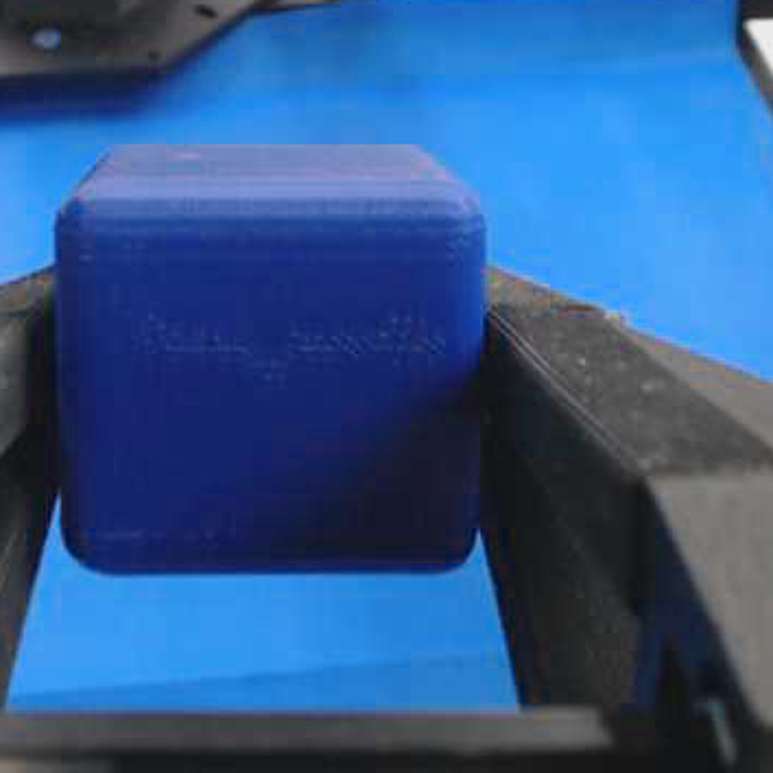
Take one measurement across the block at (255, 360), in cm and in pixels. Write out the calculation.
Physical span ≈ 4.2 cm
Endpoints: (57, 360), (479, 360)
Span in the image = 479 - 57 = 422 px
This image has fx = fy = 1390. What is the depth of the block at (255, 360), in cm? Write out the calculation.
Depth = focal length * physical span / span in the image = 1390 * 4.2 / 422 = 13.8 cm
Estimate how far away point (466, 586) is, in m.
0.433
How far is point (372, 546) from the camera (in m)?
0.140
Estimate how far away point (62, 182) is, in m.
0.560
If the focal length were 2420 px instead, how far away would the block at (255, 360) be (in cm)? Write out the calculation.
Depth = focal length * physical span / span in the image = 2420 * 4.2 / 422 = 24.1 cm
